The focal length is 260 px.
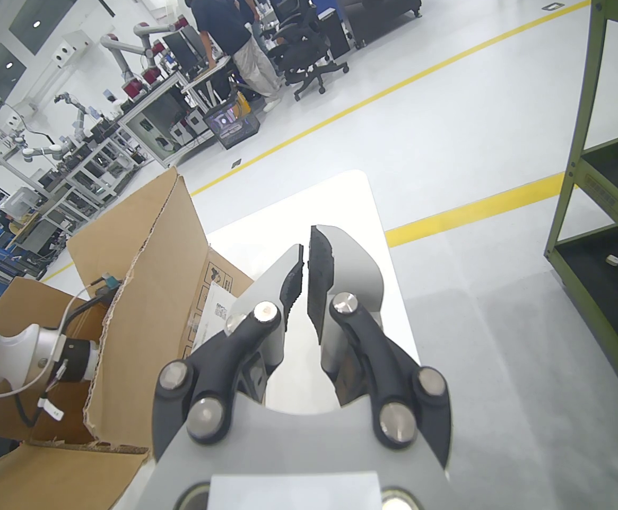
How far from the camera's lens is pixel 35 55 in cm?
360.8

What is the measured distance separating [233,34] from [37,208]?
4024 millimetres

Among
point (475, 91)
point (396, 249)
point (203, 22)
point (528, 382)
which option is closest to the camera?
point (528, 382)

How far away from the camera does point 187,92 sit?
108.23 inches

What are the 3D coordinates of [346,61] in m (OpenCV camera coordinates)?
(0.386, -2.090, 2.627)

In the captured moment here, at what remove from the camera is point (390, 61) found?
2.15 m

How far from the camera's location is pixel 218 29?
2295mm

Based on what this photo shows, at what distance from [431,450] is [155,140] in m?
4.23

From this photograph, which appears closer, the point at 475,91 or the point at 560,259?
the point at 560,259

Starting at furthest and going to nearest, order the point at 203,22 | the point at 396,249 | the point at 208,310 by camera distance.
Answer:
the point at 203,22
the point at 396,249
the point at 208,310

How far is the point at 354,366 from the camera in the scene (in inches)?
3.07

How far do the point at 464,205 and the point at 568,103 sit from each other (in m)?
0.77

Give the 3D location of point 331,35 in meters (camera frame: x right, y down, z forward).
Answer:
(0.233, -2.359, 2.569)

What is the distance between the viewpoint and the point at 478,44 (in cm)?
167.1

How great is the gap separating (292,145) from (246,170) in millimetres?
479

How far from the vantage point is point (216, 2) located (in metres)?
2.13

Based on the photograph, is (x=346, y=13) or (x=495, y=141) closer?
(x=495, y=141)

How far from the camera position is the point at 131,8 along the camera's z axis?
350.5cm

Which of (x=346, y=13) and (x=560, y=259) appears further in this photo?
(x=346, y=13)

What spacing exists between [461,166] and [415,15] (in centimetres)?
242.4

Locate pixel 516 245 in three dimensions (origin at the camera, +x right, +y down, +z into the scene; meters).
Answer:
(0.732, -0.030, 0.878)

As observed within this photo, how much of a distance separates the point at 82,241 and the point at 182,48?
10.637ft

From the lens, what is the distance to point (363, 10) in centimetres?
234.1
